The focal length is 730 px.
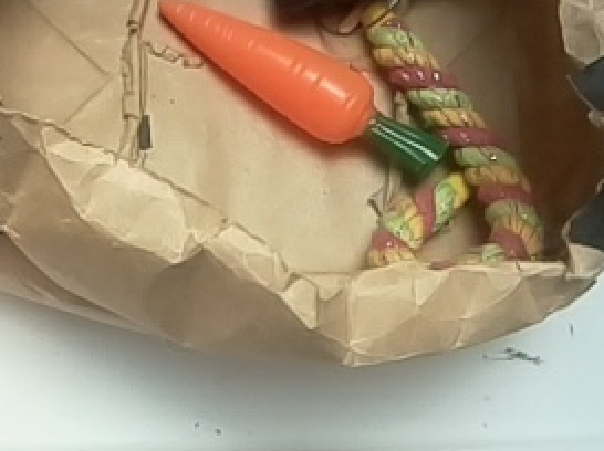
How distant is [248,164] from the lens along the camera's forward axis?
31.0 cm

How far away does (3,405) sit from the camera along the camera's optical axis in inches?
10.26

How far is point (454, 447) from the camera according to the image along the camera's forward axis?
295mm

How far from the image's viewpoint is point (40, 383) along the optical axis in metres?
0.266

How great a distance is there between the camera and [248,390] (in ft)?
0.925

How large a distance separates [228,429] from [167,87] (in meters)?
0.143

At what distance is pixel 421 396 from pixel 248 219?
0.098m

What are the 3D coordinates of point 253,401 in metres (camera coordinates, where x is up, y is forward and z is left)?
(-0.067, 0.282, 0.017)

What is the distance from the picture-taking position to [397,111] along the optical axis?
32.0cm

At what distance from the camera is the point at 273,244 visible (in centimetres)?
30.5

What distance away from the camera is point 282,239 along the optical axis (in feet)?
1.004

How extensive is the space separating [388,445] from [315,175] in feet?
0.369

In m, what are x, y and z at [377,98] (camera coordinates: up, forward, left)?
(0.052, 0.325, -0.031)

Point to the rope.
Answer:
[492, 177]

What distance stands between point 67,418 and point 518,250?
18.1 cm
